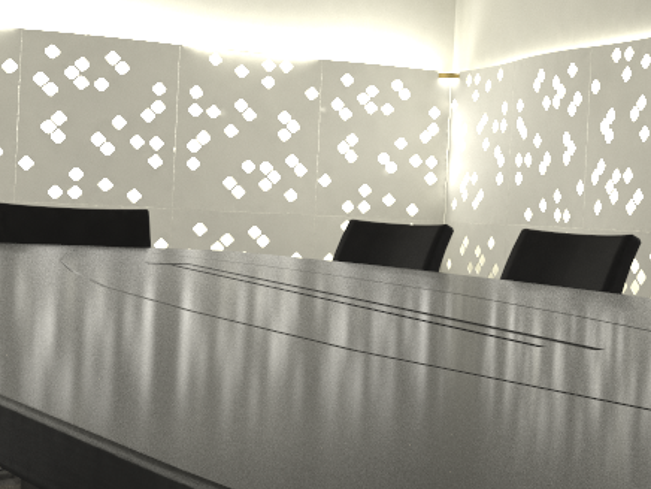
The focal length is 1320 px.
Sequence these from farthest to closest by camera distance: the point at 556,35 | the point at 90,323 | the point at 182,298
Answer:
the point at 556,35 → the point at 182,298 → the point at 90,323

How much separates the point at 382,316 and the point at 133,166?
3914 millimetres

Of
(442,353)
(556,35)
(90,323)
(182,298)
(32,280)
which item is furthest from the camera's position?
(556,35)

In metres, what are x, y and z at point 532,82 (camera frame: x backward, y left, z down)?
(-5.03, -0.79, -0.62)

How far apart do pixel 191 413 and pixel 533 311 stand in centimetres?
99

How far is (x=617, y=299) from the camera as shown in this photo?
2.03 meters

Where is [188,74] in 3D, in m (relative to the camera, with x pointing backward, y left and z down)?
(-5.40, 0.54, -0.68)

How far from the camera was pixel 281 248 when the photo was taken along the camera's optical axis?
5.54 m

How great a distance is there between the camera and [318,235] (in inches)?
220

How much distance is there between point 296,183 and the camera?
5548 mm

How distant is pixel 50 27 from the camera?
17.6 feet

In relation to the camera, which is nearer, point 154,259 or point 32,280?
point 32,280

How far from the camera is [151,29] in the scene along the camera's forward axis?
18.0 feet

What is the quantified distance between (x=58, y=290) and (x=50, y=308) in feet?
0.96

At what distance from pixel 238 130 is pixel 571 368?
177 inches

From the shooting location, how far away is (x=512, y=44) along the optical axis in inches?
212

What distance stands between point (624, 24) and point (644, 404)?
3.92 metres

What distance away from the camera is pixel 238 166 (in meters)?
5.46

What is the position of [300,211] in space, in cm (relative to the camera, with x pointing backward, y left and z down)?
(-556, 10, -14)

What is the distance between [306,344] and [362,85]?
453cm

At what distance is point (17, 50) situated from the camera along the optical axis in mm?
5175

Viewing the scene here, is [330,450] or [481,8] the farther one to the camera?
[481,8]
